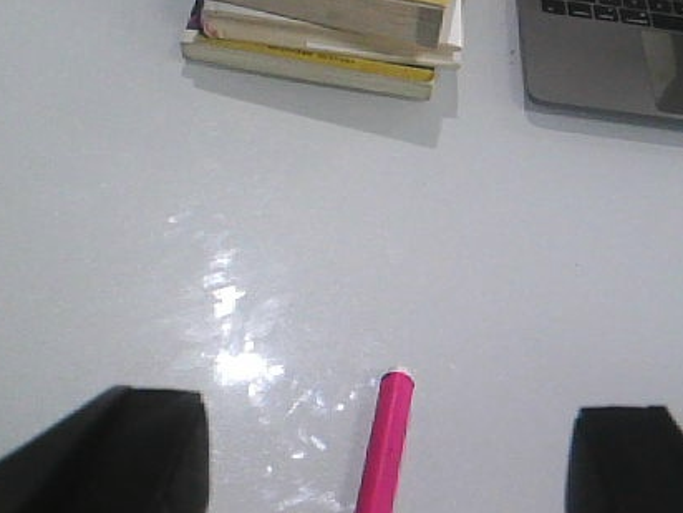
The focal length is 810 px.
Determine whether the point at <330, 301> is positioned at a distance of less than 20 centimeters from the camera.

no

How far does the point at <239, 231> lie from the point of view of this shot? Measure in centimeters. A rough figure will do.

43 centimeters

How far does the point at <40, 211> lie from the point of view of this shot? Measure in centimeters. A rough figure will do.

43 centimeters

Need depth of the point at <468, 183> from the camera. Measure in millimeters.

469 millimeters

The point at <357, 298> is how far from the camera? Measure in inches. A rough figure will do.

16 inches

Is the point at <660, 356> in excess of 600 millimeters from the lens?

no

